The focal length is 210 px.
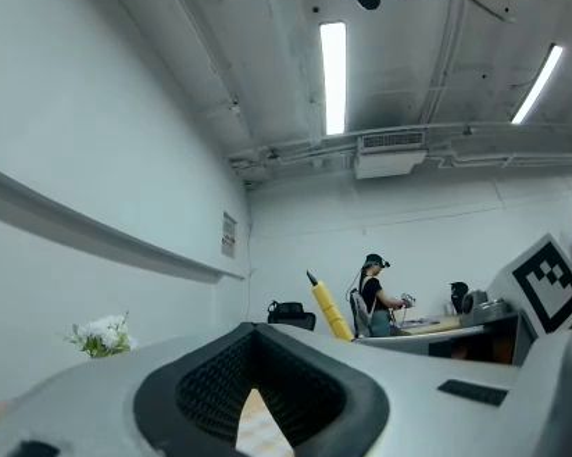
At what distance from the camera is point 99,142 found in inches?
33.52

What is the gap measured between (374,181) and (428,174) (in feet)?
3.16

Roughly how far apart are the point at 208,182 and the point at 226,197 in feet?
1.54

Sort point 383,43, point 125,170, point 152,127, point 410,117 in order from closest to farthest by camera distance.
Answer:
point 125,170 < point 152,127 < point 383,43 < point 410,117

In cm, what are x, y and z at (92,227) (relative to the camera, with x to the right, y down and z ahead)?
(-113.3, 0.2, 92.3)

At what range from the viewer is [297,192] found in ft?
11.09

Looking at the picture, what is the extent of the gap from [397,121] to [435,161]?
43.78 inches

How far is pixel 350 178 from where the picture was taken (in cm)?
331.8

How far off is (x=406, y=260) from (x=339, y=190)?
4.659ft

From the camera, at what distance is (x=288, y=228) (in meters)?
3.21

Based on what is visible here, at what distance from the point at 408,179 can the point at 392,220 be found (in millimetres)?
777

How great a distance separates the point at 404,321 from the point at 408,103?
279.4cm

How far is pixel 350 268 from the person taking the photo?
2915mm

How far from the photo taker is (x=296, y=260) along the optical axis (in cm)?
304.5

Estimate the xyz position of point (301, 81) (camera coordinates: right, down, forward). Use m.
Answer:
(0.213, -1.547, 1.946)

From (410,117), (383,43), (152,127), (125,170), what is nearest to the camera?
(125,170)

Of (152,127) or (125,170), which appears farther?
(152,127)

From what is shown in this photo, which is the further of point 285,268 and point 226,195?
point 285,268

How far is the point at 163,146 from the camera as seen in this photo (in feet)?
4.72

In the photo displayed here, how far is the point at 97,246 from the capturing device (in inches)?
37.59

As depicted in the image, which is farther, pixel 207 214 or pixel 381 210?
pixel 381 210

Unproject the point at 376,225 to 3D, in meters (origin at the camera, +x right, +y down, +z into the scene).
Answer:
(1.345, -0.035, 3.046)

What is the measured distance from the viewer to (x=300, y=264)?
3.02 metres
